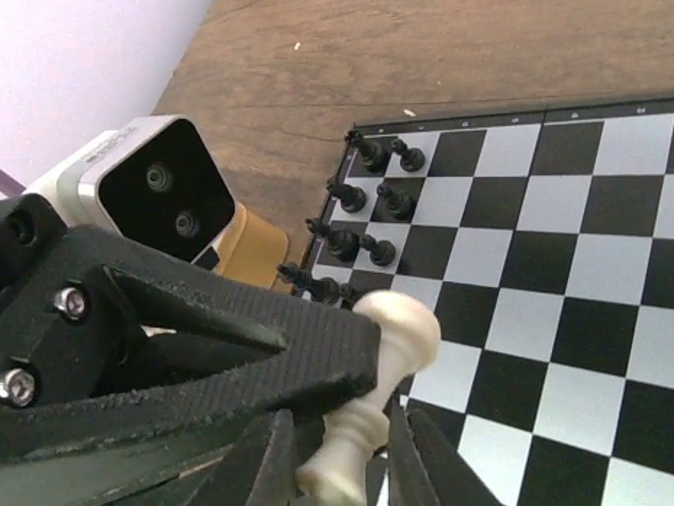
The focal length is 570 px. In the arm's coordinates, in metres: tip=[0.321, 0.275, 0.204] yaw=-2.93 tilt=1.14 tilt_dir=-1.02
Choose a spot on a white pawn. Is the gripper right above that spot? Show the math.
White pawn: pixel (331, 476)
Where the gripper would land: (339, 444)
Gap right in the image ≈ 0.003 m
Gap up in the image ≈ -0.007 m
Image right, in the arm's axes = (cos(yaw), sin(yaw)) = (cos(-2.93), sin(-2.93)) = (-0.978, -0.210)
Image up, in the arm's axes = (-sin(yaw), cos(yaw)) = (0.210, -0.978)
Move = gap right · image right + gap up · image up = 0.003 · (-0.978, -0.210) + (-0.007) · (0.210, -0.978) = (-0.004, 0.006) m
Goal = tip + move = (0.321, 0.275) + (-0.004, 0.006) = (0.317, 0.281) m
Distance to move = √((-0.004)² + 0.006²) = 0.007 m
Lined up (within 0.02 m)? 0.007 < 0.02, so yes
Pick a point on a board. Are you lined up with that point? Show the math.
Board: pixel (599, 254)
Where the gripper would land: (339, 444)
Gap right in the image ≈ 0.027 m
Gap up in the image ≈ 0.114 m
Image right, in the arm's axes = (cos(yaw), sin(yaw)) = (cos(-2.93), sin(-2.93)) = (-0.978, -0.210)
Image up, in the arm's axes = (-sin(yaw), cos(yaw)) = (0.210, -0.978)
Move = gap right · image right + gap up · image up = 0.027 · (-0.978, -0.210) + 0.114 · (0.210, -0.978) = (-0.002, -0.117) m
Goal = tip + move = (0.321, 0.275) + (-0.002, -0.117) = (0.319, 0.158) m
Distance to move = √((-0.002)² + (-0.117)²) = 0.117 m
Lined up (within 0.02 m)? 0.117 ≥ 0.02, so no
